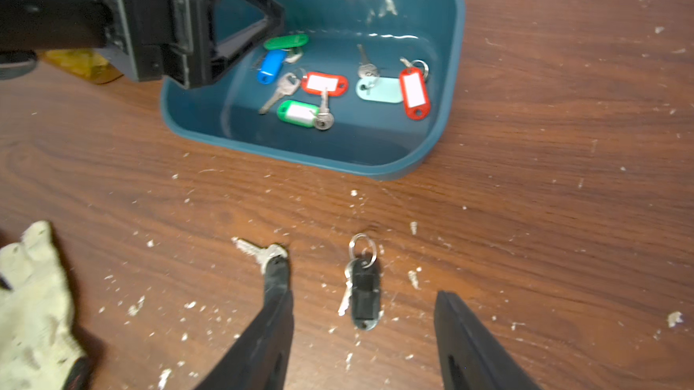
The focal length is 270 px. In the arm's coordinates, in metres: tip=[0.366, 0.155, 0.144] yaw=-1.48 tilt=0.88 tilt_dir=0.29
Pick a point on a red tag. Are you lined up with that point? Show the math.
Red tag: at (410, 78)
Spot straight below the gripper: (389, 291)
Error right in the picture ~ 0.031 m
Error up in the picture ~ 0.171 m
Picture right, in the arm's axes = (cos(yaw), sin(yaw)) = (cos(-1.48), sin(-1.48)) = (0.091, -0.996)
Picture up, in the arm's axes = (-sin(yaw), cos(yaw)) = (0.996, 0.091)
Move = error right * picture right + error up * picture up = 0.031 * (0.091, -0.996) + 0.171 * (0.996, 0.091) = (0.173, -0.015) m
Goal = tip + move = (0.366, 0.155) + (0.173, -0.015) = (0.539, 0.140) m
Length of the move = sqrt(0.173**2 + (-0.015)**2) = 0.174 m
Lined up (within 0.02 m)? 0.174 >= 0.02, so no
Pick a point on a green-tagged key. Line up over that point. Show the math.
Green-tagged key: at (297, 113)
Spot straight below the gripper: (389, 291)
Error right in the picture ~ -0.084 m
Error up in the picture ~ 0.154 m
Picture right, in the arm's axes = (cos(yaw), sin(yaw)) = (cos(-1.48), sin(-1.48)) = (0.091, -0.996)
Picture up, in the arm's axes = (-sin(yaw), cos(yaw)) = (0.996, 0.091)
Move = error right * picture right + error up * picture up = -0.084 * (0.091, -0.996) + 0.154 * (0.996, 0.091) = (0.146, 0.098) m
Goal = tip + move = (0.366, 0.155) + (0.146, 0.098) = (0.512, 0.253) m
Length of the move = sqrt(0.146**2 + 0.098**2) = 0.176 m
Already lined up (within 0.02 m)? 0.176 >= 0.02, so no
